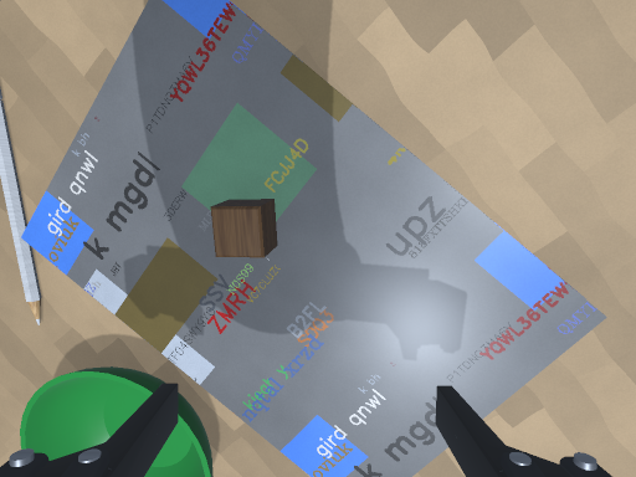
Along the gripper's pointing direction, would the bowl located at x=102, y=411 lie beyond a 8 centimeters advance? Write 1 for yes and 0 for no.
1

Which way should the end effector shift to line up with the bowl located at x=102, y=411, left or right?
left

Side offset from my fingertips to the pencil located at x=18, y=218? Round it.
left 15 centimeters

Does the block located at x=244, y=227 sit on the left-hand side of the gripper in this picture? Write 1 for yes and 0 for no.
1

